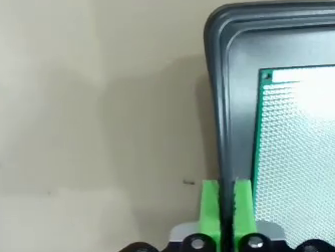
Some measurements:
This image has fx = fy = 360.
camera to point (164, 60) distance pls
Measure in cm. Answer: Depth: 15.3 centimetres.
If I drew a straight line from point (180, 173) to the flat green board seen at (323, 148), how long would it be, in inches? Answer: I get 2.7 inches.
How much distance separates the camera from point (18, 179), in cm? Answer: Point (18, 179) sits about 16.1 centimetres away.
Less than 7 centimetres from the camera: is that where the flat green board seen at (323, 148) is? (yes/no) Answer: No.
